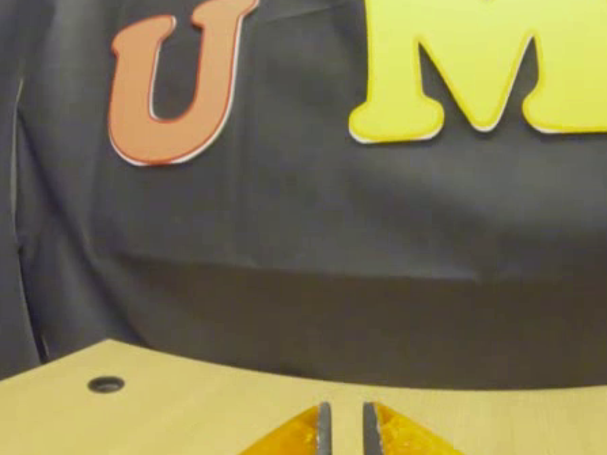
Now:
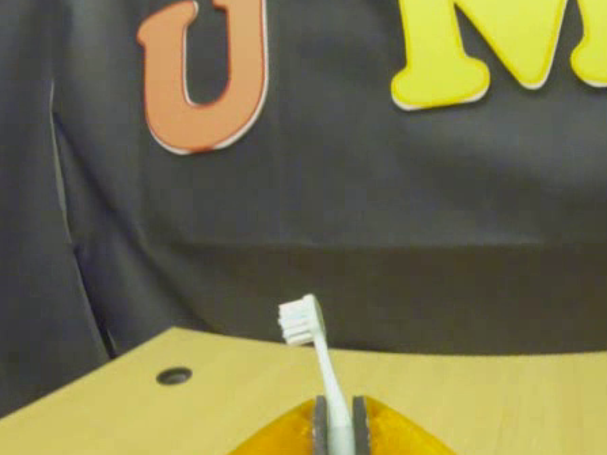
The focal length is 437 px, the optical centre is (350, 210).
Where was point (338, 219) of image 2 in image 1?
[282, 242]
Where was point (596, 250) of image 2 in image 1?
[532, 287]
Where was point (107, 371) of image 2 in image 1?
[38, 373]
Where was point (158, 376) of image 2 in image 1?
[89, 383]
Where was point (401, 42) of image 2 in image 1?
[364, 77]
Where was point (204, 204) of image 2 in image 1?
[152, 217]
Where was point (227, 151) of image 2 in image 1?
[183, 167]
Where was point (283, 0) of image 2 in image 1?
[258, 25]
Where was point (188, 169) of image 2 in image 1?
[142, 180]
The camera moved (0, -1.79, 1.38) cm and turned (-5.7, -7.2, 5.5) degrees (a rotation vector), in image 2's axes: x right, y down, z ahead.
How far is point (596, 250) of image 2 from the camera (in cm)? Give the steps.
In image 1: (532, 287)
Lens distortion: too large to triangulate
Estimated depth: about 42.9 cm
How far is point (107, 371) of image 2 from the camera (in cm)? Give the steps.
In image 1: (38, 373)
Lens distortion: too large to triangulate
Estimated depth: about 65.1 cm
